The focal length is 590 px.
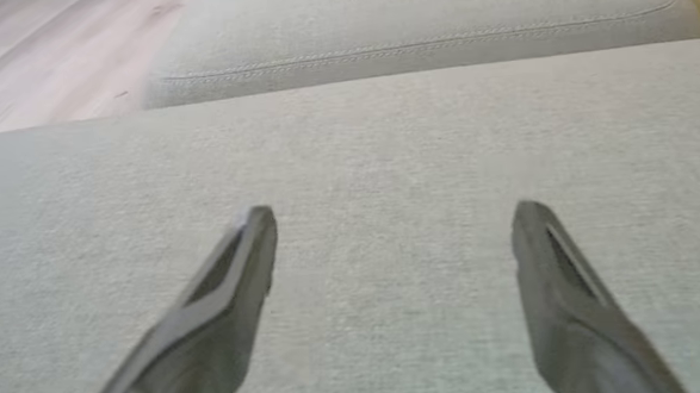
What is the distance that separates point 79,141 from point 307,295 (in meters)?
0.236

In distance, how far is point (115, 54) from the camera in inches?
66.34

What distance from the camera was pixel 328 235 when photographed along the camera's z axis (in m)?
0.242

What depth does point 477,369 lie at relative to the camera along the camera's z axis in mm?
180

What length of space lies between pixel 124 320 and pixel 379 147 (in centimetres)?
14.0

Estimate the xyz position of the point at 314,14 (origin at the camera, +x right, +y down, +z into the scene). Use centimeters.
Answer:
(-3.5, -17.7, 56.9)

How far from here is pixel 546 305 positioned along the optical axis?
0.278ft

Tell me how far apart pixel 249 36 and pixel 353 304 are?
1.385ft

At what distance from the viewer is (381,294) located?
0.691 feet

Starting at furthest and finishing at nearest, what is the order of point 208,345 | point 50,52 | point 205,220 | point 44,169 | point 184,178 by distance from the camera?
1. point 50,52
2. point 44,169
3. point 184,178
4. point 205,220
5. point 208,345

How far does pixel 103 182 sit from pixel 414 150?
16.3cm

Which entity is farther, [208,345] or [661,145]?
[661,145]

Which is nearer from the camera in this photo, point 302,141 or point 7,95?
point 302,141

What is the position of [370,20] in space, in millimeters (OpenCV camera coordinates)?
(19, -165, 547)

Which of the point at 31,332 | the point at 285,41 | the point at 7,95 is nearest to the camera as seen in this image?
the point at 31,332

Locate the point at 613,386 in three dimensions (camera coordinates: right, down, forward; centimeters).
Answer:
(3.3, 2.4, 7.2)

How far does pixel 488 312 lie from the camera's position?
0.644ft

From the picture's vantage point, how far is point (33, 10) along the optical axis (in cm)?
228.2

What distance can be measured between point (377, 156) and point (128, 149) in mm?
155

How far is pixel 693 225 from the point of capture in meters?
0.213

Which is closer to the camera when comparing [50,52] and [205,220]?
[205,220]

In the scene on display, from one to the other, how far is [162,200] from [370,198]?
0.335 feet

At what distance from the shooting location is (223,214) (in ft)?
0.869
